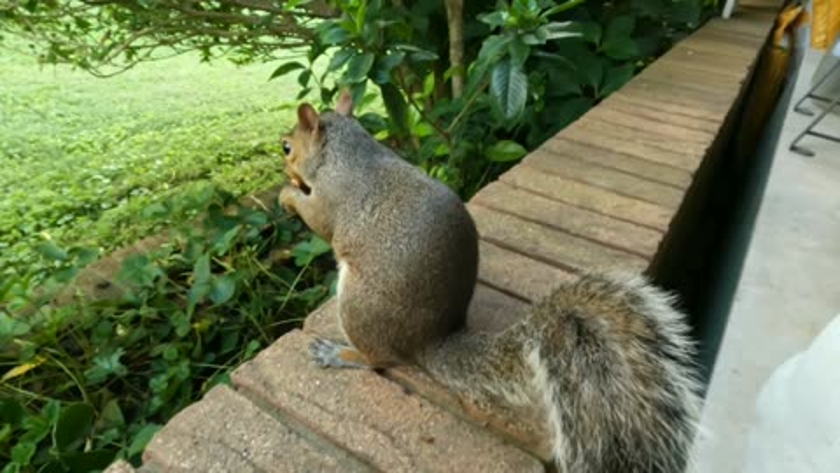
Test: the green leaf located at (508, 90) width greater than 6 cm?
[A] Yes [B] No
[B] No
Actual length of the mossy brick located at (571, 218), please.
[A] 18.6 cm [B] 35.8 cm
[A] 18.6 cm
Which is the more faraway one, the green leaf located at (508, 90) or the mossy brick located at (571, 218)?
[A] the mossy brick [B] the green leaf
[B] the green leaf
